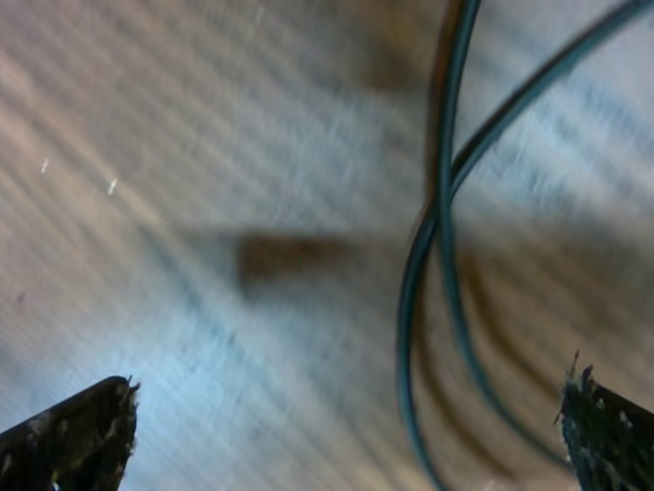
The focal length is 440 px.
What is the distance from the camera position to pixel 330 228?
0.114 meters

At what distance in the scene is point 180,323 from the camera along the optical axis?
130 millimetres

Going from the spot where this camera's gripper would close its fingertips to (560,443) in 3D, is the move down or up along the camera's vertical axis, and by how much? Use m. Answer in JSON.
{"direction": "down", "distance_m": 0.022}

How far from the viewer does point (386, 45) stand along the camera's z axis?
0.327 ft

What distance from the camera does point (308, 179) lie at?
0.111 meters

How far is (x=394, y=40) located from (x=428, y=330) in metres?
0.072

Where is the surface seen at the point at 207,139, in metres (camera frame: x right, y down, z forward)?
(-0.030, -0.027, 0.113)

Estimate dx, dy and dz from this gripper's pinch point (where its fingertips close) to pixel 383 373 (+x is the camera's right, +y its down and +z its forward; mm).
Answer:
(11, 2, 28)

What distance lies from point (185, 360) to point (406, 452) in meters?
0.071

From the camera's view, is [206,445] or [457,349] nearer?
[457,349]

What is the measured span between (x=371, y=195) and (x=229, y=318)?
5.3 cm

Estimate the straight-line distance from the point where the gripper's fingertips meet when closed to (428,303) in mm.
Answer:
35

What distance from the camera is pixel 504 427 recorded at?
0.121m

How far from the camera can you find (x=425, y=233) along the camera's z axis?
0.361 ft

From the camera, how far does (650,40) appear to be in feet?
0.295

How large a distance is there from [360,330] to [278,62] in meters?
0.071

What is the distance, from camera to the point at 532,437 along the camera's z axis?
0.395 ft

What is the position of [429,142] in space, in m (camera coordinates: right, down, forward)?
(0.024, -0.024, 0.104)

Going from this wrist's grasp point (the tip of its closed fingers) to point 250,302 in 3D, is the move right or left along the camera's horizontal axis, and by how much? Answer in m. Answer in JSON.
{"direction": "left", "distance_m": 0.026}

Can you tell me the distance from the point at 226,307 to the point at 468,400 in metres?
0.072

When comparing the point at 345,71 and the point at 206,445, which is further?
the point at 206,445

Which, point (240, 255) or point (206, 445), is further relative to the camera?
point (206, 445)

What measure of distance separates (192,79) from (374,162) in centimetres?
4.9

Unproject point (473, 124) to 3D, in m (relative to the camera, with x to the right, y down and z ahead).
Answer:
(0.034, -0.028, 0.101)

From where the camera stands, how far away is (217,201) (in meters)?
0.117
